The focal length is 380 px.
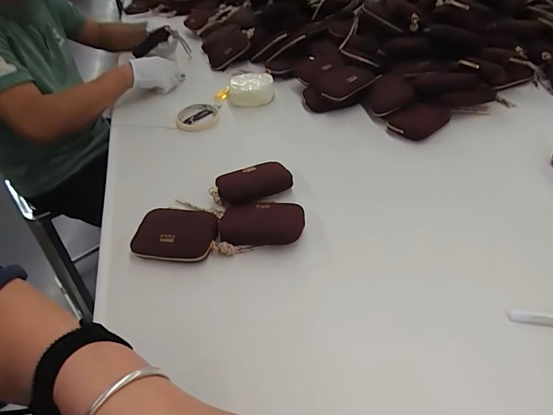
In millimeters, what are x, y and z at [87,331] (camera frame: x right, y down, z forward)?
(-126, 82, 256)

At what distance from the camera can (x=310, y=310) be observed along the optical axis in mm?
464

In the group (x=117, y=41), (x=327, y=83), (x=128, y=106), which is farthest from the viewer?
(x=117, y=41)

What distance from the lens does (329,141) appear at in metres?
0.757

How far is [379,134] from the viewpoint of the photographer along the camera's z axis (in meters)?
0.730

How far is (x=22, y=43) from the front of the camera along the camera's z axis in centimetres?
86.7

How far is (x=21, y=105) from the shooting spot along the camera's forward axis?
0.805 meters

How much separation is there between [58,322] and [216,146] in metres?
0.593

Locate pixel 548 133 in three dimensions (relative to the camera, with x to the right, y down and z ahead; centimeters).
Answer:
(48.5, -13.2, 68.5)

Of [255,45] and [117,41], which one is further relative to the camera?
[117,41]

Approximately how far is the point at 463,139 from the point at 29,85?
2.829 ft

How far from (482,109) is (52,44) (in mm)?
1013

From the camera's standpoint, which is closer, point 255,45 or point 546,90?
point 546,90

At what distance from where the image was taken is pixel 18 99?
2.610ft

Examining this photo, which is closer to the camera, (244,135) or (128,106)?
(244,135)

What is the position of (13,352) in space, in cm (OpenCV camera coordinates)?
(-18.2, 10.0, 26.6)

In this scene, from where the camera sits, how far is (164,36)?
986 millimetres

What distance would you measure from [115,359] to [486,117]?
0.758 metres

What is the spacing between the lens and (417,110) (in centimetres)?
71.4

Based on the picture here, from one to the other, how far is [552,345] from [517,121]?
0.479 metres

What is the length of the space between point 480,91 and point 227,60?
626mm

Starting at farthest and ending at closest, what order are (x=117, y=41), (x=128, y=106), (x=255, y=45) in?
1. (x=117, y=41)
2. (x=255, y=45)
3. (x=128, y=106)

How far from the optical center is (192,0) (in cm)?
138.9
